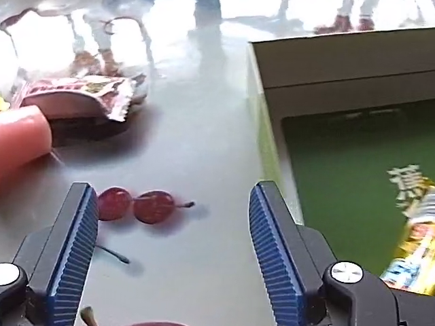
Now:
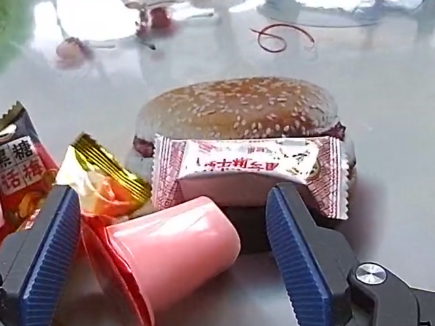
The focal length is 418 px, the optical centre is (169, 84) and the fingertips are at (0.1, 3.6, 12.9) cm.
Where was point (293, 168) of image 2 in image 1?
[91, 89]
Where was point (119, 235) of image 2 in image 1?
out of view
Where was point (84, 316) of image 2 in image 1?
out of view
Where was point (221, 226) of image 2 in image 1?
[38, 118]
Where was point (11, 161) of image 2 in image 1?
out of view
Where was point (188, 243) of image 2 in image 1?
[16, 127]
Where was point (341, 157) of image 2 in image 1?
[127, 88]
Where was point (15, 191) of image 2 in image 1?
out of view
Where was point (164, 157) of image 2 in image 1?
[24, 91]
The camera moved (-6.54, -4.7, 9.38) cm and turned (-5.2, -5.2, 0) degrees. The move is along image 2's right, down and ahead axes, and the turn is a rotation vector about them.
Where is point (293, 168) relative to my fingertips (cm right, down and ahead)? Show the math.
Match in image 1: (91, 89)
Lens distortion: small
With the camera's turn undone = (91, 89) rotated by (5.2, 5.2, 0) degrees = (130, 51)
Disparity in x = 130 - 293 = -163 px
Pixels from centre = 130 - 169 = -39 px
Depth = (focal length * move right - pixels from centre * move ahead) / disparity = (418 * (-6.54) - (-39) * 9.38) / (-163) = (-2733.72 - (-365.82)) / (-163) = -2367.9 / (-163) = 14.5 cm
Right of the camera ≈ 4.5 cm
Down from the camera ≈ 3.0 cm
Offset = (right, down, depth) - fingertips = (4.5, 3.0, 14.5) - (0.1, 3.6, 12.9) = (4.4, -0.6, 1.6) cm
Between the fingers? no
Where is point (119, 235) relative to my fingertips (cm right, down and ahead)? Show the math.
Match in image 1: out of view, so can't triangulate
Depth ≈ 11.4 cm
Right of the camera ≈ -1.4 cm
Down from the camera ≈ 4.3 cm
Offset = (right, down, depth) - fingertips = (-1.4, 4.3, 11.4) - (0.1, 3.6, 12.9) = (-1.5, 0.7, -1.5) cm
Between the fingers? yes
